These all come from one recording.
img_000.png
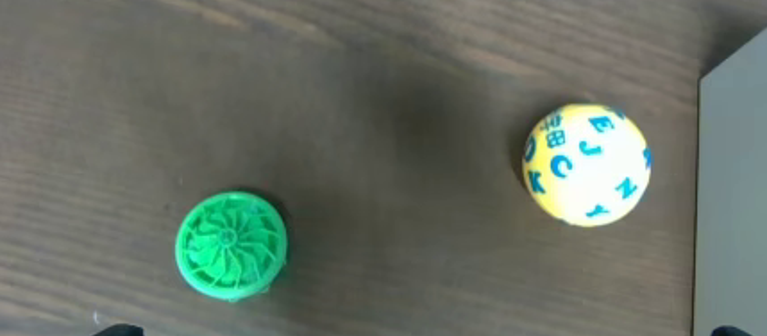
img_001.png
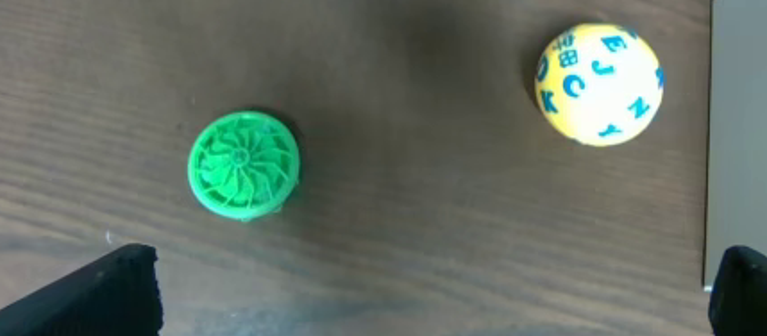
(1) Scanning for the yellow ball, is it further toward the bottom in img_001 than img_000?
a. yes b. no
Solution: b
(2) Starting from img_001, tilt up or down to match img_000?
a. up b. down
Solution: a
